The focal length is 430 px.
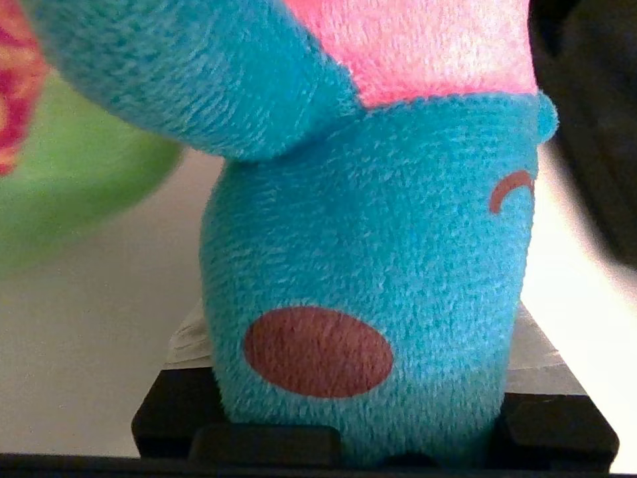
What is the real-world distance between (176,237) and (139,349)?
0.048 m

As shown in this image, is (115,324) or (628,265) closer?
(115,324)

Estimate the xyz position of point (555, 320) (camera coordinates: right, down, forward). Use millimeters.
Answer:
(153, 53, 276)

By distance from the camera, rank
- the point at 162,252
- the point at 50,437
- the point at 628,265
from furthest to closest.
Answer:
the point at 628,265, the point at 162,252, the point at 50,437

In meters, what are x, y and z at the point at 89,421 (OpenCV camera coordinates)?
(-0.071, 0.056, 0.129)

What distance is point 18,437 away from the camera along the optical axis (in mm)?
119

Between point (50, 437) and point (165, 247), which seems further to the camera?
point (165, 247)

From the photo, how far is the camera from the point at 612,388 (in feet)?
0.888

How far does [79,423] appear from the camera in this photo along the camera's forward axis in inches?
5.04

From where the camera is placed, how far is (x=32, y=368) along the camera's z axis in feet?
0.424

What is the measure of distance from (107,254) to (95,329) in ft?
0.096

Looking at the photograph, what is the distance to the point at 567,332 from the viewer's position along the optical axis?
0.276 metres

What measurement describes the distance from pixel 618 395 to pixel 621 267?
0.109 m

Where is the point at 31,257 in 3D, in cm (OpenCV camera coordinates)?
(-10.0, 0.7, 14.7)

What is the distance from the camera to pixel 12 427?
0.120 m

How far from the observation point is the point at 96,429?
0.424ft

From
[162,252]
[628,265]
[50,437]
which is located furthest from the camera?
[628,265]

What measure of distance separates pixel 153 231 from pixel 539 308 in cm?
23.7

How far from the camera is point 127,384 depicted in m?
0.139

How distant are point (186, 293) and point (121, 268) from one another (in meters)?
0.025

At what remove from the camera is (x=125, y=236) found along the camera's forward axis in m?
0.165

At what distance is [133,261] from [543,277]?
0.257 m
